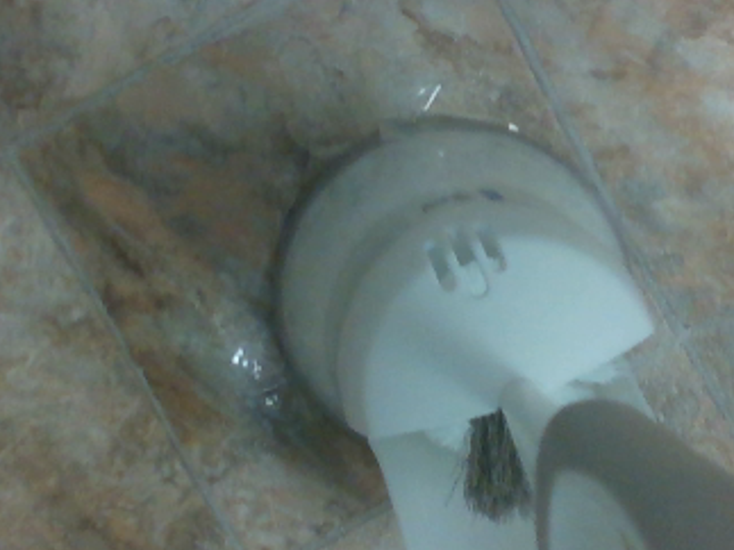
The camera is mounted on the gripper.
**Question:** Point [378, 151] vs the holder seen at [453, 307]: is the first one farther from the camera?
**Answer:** yes

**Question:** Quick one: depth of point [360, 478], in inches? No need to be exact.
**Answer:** 22 in

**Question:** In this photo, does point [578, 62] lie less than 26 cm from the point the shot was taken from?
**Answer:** no

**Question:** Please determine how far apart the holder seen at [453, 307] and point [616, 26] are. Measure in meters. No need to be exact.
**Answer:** 0.20 m

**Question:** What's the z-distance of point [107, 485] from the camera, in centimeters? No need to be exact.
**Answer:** 55 cm

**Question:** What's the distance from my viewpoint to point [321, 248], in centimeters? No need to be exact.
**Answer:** 49 cm

